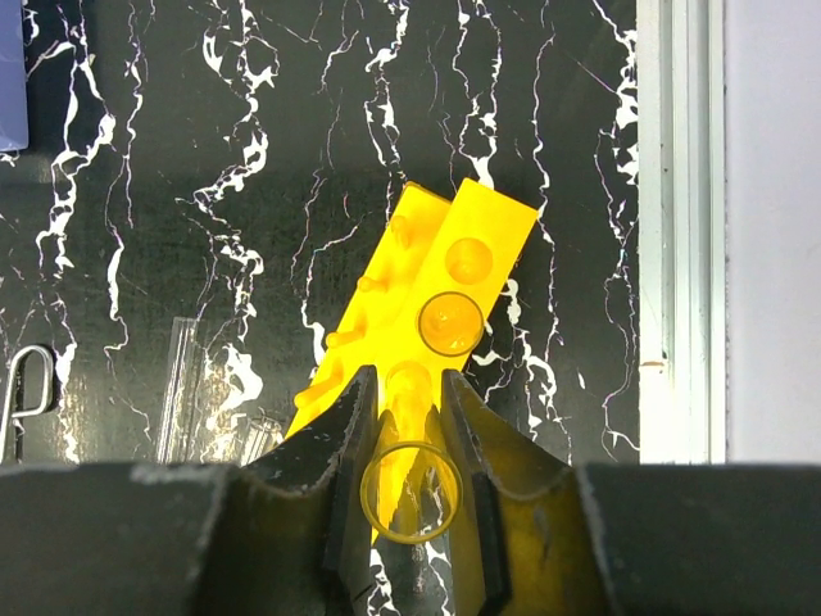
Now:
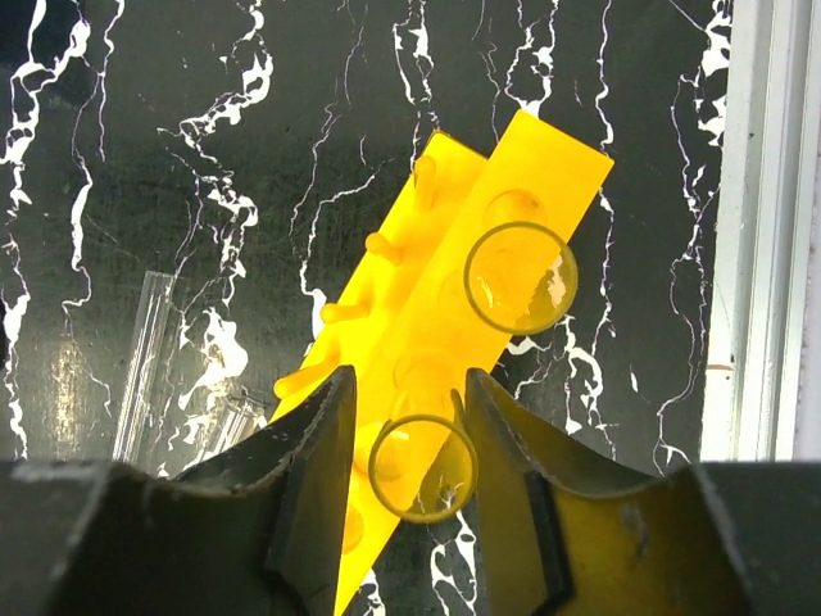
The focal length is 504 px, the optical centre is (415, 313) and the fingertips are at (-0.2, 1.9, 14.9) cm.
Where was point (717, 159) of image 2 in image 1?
[635, 195]
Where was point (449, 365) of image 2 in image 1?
[428, 376]
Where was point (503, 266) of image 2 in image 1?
[464, 296]
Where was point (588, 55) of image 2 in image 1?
[524, 117]
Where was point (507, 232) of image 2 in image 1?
[464, 271]
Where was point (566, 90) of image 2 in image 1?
[508, 147]
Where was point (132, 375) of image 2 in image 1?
[167, 405]
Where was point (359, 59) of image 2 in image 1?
[339, 132]
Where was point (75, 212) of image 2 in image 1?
[110, 272]
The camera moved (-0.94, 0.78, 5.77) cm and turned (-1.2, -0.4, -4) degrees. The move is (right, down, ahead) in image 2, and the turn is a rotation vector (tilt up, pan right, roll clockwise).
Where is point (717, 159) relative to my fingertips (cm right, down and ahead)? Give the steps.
In image 1: (635, 195)
Lens distortion: small
Without the rotation = (635, 195) rotated by (1.2, 0.4, 4) degrees = (648, 199)
Parallax in x = 648 − 717 = -69 px
Pixels from centre = 648 − 415 = 233 px
Depth = (focal length × move right − pixels from centre × move ahead) ÷ parallax = (504 × (-0.94) − 233 × 5.77) ÷ (-69) = (-473.76 − 1344.41) ÷ (-69) = -1818.17 ÷ (-69) = 26.4 cm
Right of the camera ≈ 16.0 cm
Down from the camera ≈ -8.2 cm
From the fingertips = (right, down, depth) − fingertips = (16.0, -8.2, 26.4) − (-0.2, 1.9, 14.9) = (16.2, -10.1, 11.5) cm
If I closed now, would that point be between the fingertips? no
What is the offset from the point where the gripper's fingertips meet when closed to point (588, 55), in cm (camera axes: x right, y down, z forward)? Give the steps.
In image 1: (524, 117)
Lens distortion: small
Without the rotation = (524, 117) rotated by (1.2, 0.4, 4) degrees = (543, 113)
Parallax in y = 113 − 55 = 58 px
Pixels from centre = 113 − 313 = -200 px
Depth = (focal length × move down − pixels from centre × move ahead) ÷ parallax = (504 × 0.78 − (-200) × 5.77) ÷ 58 = (393.12 − (-1154)) ÷ 58 = 1547.12 ÷ 58 = 26.7 cm
Right of the camera ≈ 9.2 cm
Down from the camera ≈ -13.9 cm
From the fingertips = (right, down, depth) − fingertips = (9.2, -13.9, 26.7) − (-0.2, 1.9, 14.9) = (9.4, -15.8, 11.8) cm
If I closed now, would that point be between the fingertips? no
